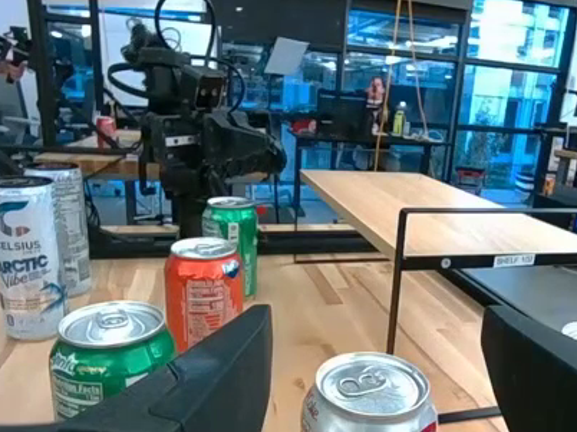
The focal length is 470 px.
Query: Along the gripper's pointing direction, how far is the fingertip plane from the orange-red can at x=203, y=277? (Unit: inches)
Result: Estimated 9.6 inches.
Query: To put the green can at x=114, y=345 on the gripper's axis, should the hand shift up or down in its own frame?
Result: In the gripper's frame, the vertical direction toward the green can at x=114, y=345 is down.
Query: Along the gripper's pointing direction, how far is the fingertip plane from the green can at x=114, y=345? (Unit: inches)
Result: Estimated 4.2 inches.
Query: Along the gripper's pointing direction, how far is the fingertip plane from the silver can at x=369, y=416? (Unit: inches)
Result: Estimated 2.5 inches.
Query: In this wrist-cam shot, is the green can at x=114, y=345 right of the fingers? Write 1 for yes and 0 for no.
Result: 0
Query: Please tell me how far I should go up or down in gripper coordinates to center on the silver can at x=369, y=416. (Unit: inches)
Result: The gripper's vertical error to the silver can at x=369, y=416, expressed in its own frame, is 3.1 inches down.
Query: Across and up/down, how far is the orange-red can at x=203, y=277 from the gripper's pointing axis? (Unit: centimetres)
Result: Move the gripper 12.5 centimetres to the left and 9.5 centimetres down.
